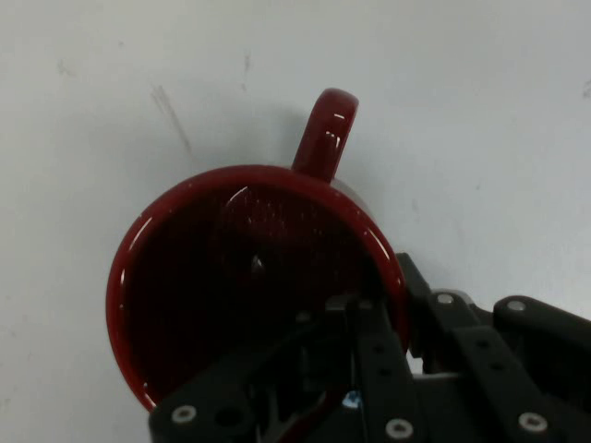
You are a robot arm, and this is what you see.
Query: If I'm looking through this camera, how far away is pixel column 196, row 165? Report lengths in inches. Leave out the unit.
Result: 11.3
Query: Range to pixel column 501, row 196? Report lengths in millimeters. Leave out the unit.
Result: 276
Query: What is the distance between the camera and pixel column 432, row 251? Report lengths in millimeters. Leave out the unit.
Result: 280
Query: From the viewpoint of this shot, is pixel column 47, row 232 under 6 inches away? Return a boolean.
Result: False
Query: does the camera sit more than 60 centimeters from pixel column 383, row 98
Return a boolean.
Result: False
